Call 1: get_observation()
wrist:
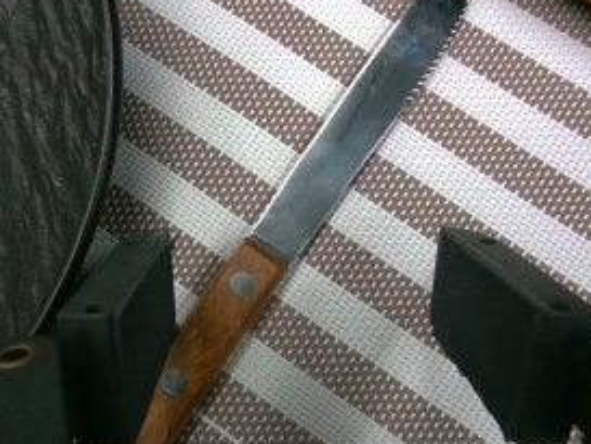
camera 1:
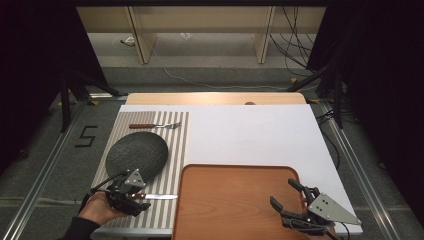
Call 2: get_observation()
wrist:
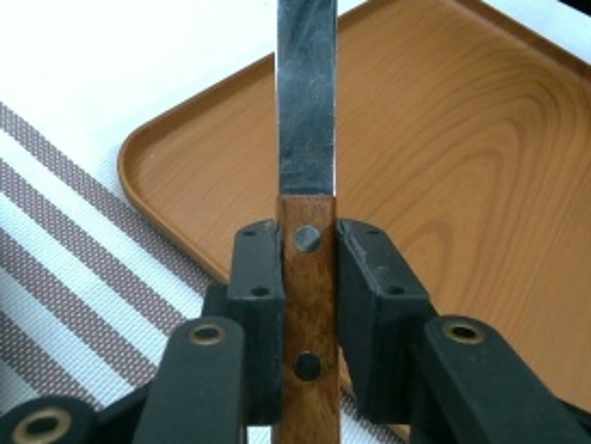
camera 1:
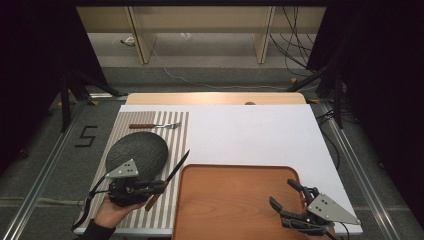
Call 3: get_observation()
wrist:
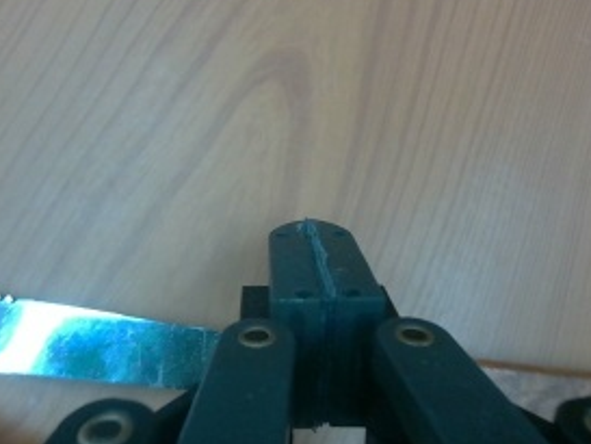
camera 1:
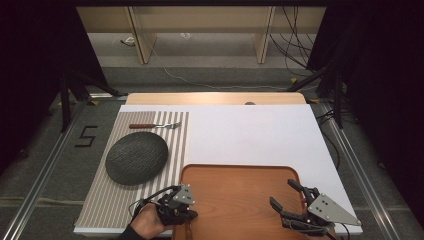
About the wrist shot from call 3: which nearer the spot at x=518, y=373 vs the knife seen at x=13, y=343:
the knife seen at x=13, y=343
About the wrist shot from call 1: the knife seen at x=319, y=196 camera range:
12cm
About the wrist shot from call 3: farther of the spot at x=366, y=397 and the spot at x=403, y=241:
the spot at x=403, y=241
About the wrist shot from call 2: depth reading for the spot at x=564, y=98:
39cm
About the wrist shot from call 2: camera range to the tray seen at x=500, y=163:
32cm
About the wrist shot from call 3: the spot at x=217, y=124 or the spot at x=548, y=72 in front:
the spot at x=217, y=124
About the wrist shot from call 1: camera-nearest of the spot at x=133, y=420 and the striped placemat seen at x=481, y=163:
the spot at x=133, y=420
